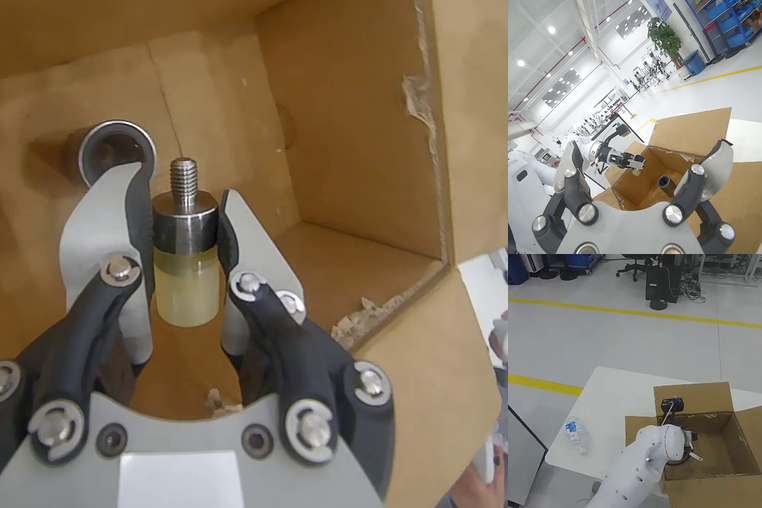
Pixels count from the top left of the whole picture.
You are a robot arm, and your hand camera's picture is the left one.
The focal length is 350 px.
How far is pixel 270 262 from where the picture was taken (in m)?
0.10

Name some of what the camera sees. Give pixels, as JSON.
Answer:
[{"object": "dark metal cylinder", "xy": [113, 154]}]

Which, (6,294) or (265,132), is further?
(265,132)

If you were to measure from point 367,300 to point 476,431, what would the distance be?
0.13 meters

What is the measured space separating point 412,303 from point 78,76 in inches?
11.27

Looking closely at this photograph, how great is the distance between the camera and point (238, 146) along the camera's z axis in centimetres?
33.0

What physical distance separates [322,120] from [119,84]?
177mm

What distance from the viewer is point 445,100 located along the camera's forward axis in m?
0.23

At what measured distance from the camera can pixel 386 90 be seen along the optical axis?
24.7cm

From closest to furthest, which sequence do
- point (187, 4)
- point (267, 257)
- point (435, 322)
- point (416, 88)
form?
point (267, 257), point (187, 4), point (416, 88), point (435, 322)

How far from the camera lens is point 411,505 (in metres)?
0.25

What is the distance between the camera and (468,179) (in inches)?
10.11

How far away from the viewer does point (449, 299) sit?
27.4 cm

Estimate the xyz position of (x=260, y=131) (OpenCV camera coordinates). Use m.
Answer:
(0.007, -0.122, 0.341)

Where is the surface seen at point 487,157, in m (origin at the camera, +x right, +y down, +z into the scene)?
(0.161, -0.067, 0.254)

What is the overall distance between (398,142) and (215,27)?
18.0cm

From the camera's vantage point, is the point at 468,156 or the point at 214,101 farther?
the point at 214,101

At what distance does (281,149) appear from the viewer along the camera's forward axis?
1.191 ft
